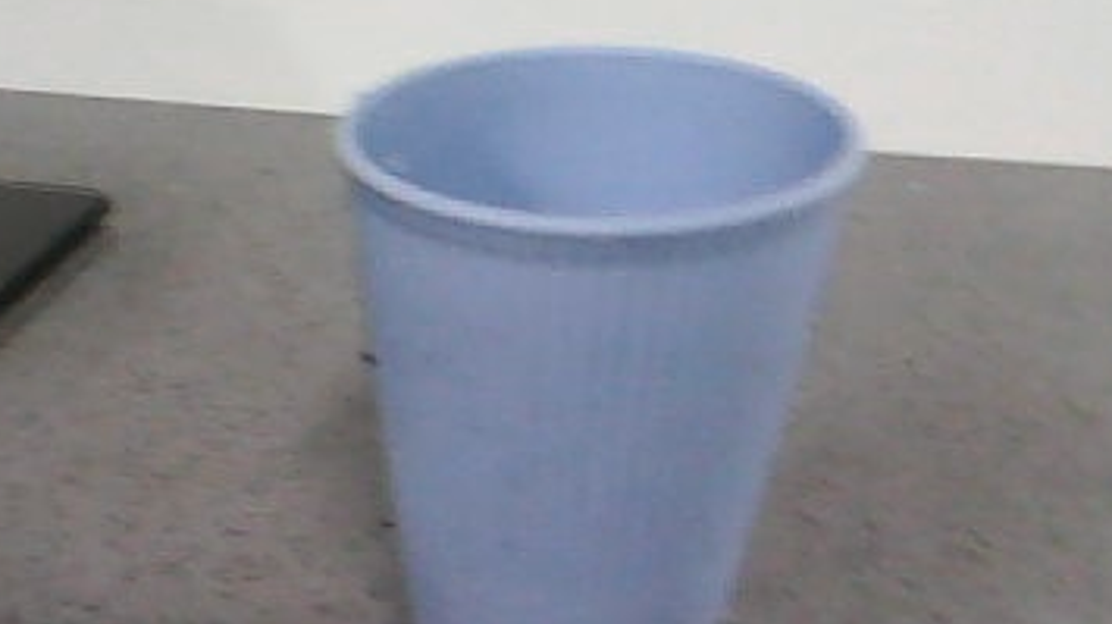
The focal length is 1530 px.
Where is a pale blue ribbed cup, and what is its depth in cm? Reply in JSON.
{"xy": [593, 224], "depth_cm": 20.9}
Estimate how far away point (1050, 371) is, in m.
0.391
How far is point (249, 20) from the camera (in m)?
0.554
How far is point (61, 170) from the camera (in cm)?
50.9
